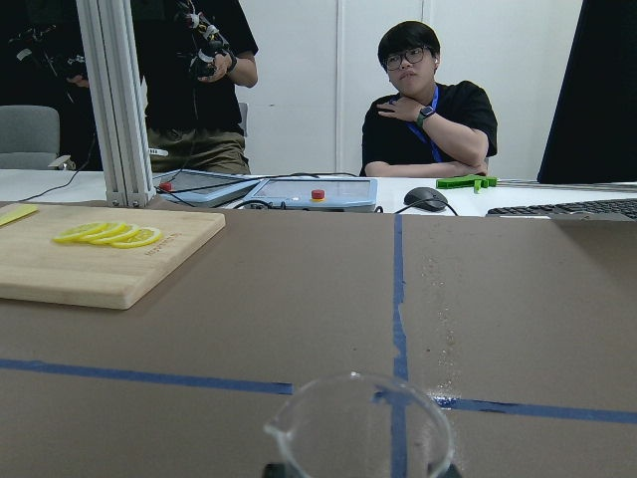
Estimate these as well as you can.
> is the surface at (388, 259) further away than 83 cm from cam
no
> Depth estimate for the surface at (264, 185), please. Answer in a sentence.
The distance from the camera to the surface at (264, 185) is 113.3 cm.
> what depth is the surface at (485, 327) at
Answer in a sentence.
From the lens, the surface at (485, 327) is about 37.8 cm away.
